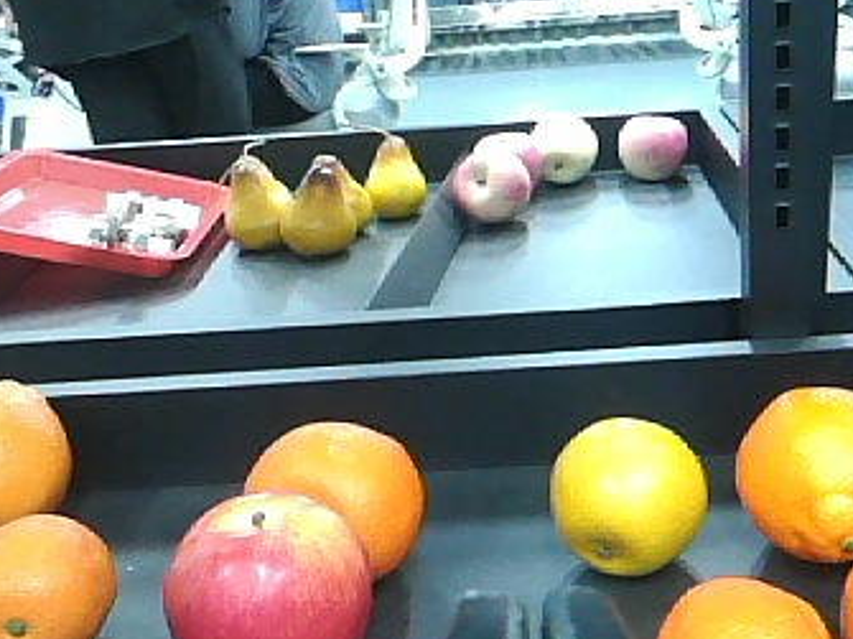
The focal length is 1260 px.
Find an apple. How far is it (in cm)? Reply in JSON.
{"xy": [266, 589], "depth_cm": 55.7}
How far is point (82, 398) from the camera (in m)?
0.80
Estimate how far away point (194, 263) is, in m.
1.31
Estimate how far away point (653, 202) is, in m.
1.42
